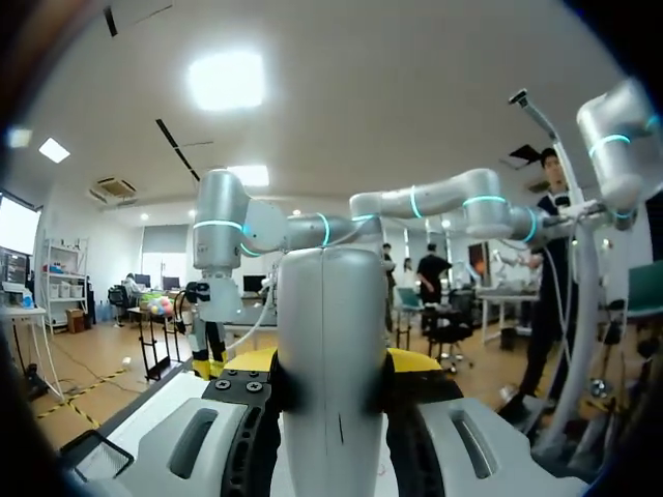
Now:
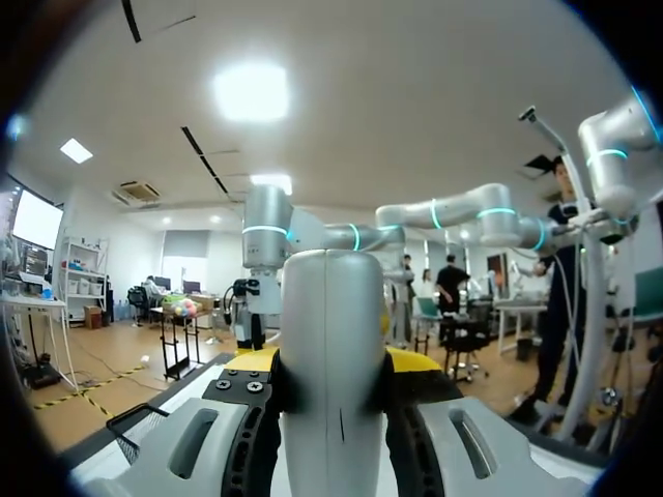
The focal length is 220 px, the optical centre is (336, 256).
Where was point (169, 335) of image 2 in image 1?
[148, 336]
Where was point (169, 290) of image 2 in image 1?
[149, 287]
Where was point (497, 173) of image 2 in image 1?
[482, 160]
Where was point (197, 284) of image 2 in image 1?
[176, 279]
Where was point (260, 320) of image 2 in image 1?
[217, 327]
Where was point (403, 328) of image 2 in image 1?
[384, 319]
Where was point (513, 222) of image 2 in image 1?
[503, 211]
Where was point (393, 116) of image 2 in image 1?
[372, 103]
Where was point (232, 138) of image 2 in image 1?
[207, 128]
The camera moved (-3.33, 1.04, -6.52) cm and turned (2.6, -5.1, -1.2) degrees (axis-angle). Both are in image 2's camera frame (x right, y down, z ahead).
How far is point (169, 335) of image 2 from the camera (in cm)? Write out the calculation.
Match in image 1: (148, 336)
Lens distortion: too large to triangulate
Estimated depth ≈ 282.0 cm
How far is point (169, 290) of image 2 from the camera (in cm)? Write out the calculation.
Match in image 1: (149, 287)
Lens distortion: too large to triangulate
Estimated depth ≈ 413.1 cm
